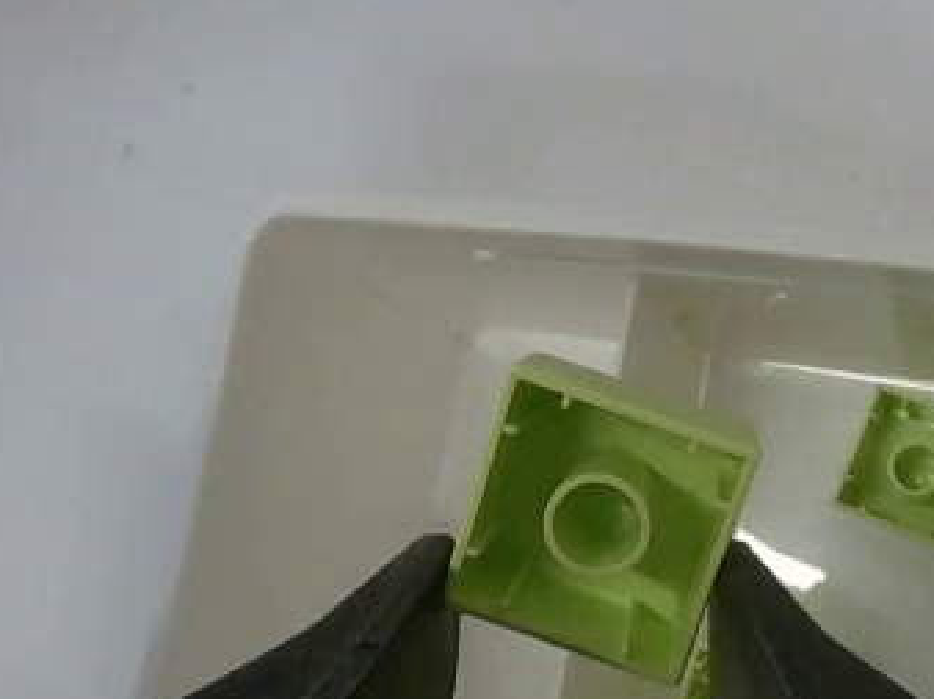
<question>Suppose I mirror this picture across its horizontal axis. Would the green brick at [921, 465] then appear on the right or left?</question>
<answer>right</answer>
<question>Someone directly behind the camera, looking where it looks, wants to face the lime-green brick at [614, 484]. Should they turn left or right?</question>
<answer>right</answer>
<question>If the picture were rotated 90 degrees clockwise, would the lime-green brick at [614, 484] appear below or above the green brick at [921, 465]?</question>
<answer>above</answer>
